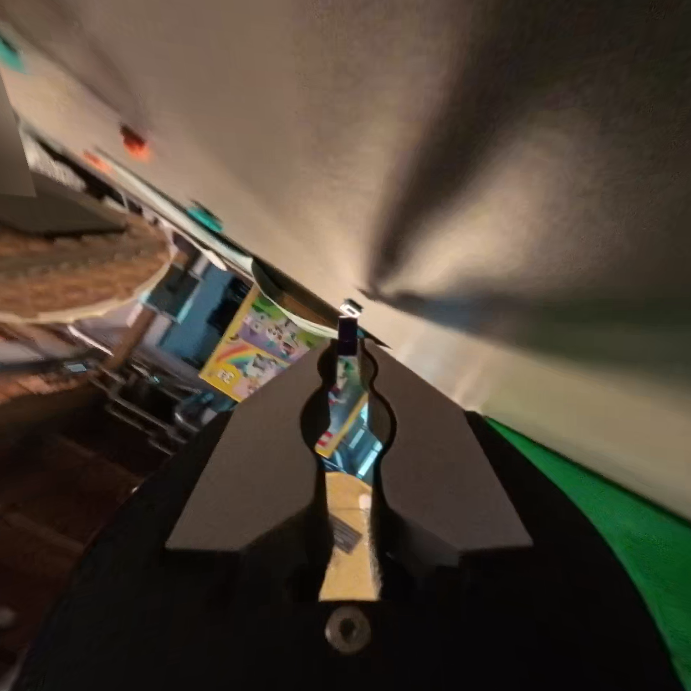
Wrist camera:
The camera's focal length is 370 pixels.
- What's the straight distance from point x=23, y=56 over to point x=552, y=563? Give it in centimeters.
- 21.5 cm
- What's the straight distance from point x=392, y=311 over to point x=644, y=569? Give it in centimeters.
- 16.8 cm
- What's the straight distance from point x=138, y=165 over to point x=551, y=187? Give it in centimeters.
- 22.7 cm
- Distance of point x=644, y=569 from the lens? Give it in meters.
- 0.156 m
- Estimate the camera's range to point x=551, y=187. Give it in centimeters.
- 3.7 cm
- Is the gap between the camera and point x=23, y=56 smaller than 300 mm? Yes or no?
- Yes
